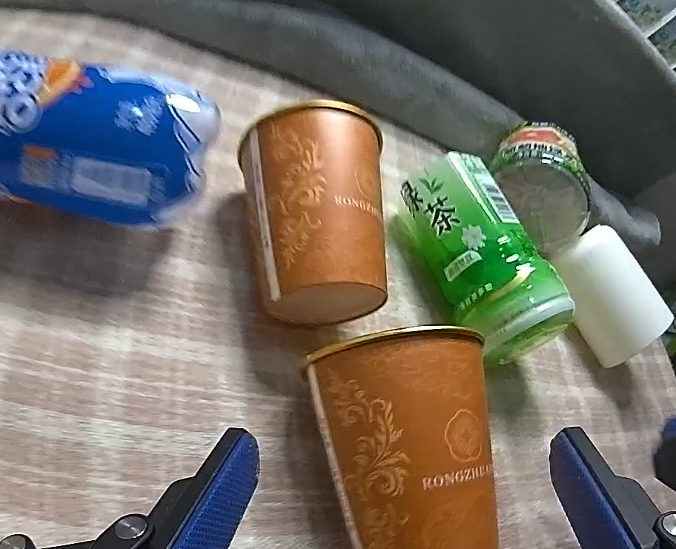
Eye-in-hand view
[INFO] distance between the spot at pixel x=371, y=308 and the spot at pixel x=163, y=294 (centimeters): 9.2
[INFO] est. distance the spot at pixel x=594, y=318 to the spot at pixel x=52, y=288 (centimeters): 33.7
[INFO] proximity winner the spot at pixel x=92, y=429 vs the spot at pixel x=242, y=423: spot at pixel x=92, y=429
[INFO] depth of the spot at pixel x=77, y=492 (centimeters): 12.5
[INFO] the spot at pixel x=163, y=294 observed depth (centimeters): 18.5
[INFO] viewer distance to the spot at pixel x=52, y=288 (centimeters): 16.0
